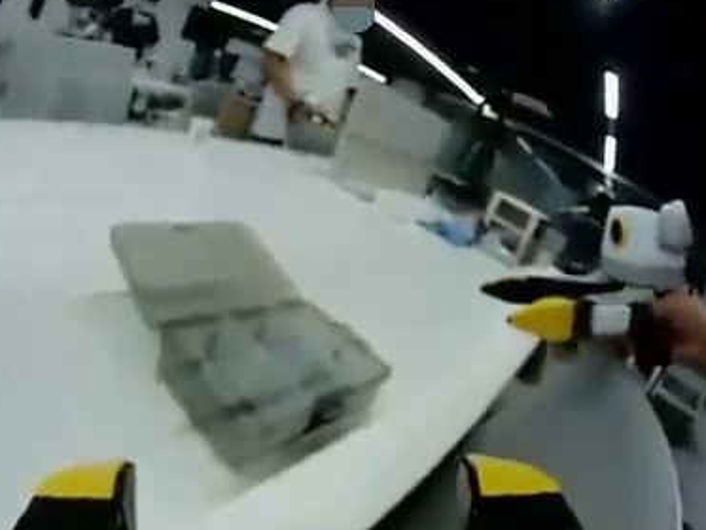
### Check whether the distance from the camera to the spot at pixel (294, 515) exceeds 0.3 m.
No

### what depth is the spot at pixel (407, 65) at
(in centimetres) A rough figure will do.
512 cm

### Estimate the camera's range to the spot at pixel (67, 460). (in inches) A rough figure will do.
7 in

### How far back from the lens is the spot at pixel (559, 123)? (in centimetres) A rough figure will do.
487 cm

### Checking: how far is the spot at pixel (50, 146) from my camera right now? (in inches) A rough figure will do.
26 in

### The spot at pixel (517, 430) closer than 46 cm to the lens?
Yes

